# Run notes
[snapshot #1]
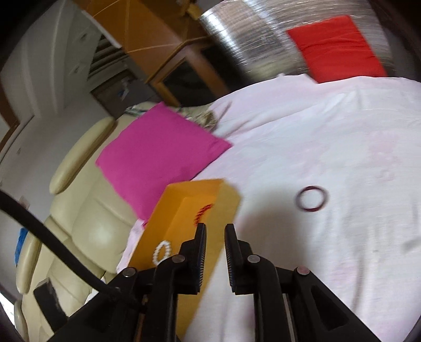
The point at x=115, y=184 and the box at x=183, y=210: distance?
Approximately 10.9 inches.
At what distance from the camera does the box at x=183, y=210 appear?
Approximately 16.1 inches.
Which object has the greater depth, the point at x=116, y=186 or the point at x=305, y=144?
The point at x=116, y=186.
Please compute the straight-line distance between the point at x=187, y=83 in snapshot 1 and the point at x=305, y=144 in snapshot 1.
Approximately 32.0 inches.
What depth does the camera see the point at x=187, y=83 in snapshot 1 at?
Approximately 32.2 inches.
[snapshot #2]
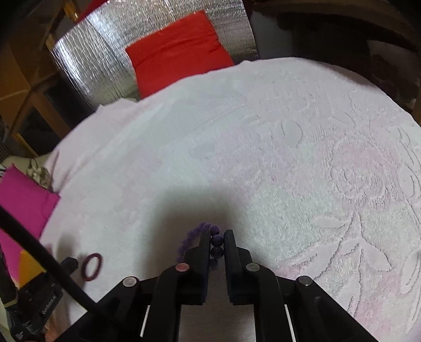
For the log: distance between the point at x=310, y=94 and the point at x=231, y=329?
Approximately 14.2 inches.
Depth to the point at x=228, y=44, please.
Approximately 27.3 inches.
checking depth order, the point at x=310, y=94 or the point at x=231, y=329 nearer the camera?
The point at x=231, y=329.
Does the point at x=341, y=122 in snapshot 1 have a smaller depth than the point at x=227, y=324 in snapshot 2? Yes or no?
No.
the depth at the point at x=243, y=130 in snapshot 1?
Approximately 21.1 inches.
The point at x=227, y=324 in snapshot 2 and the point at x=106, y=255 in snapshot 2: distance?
Approximately 7.3 inches.
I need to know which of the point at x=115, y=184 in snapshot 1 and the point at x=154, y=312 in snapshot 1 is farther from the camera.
The point at x=115, y=184 in snapshot 1.
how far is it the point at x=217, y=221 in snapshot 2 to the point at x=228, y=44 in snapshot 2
Approximately 34.8 inches.
